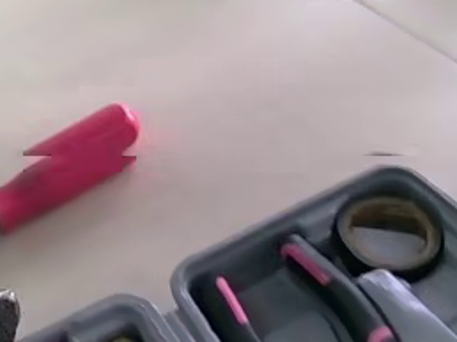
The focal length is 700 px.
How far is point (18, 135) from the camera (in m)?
0.382
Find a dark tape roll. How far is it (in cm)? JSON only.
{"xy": [395, 213], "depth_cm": 29.3}
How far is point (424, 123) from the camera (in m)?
0.344
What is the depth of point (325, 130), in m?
0.350
